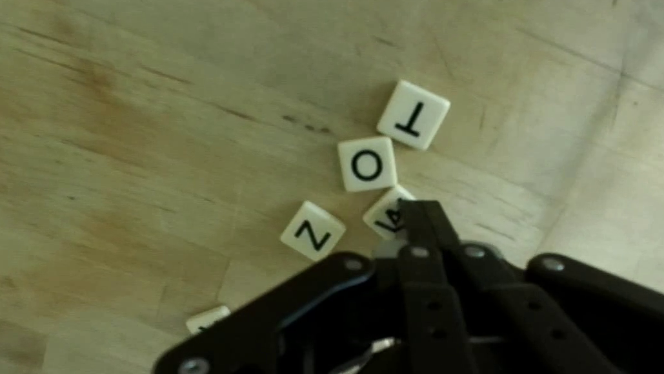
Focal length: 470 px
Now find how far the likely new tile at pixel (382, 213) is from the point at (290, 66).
6.2 cm

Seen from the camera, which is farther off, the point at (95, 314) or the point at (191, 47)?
the point at (95, 314)

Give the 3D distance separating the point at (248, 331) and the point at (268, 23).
10.0 cm

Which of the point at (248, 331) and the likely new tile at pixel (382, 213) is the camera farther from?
the likely new tile at pixel (382, 213)

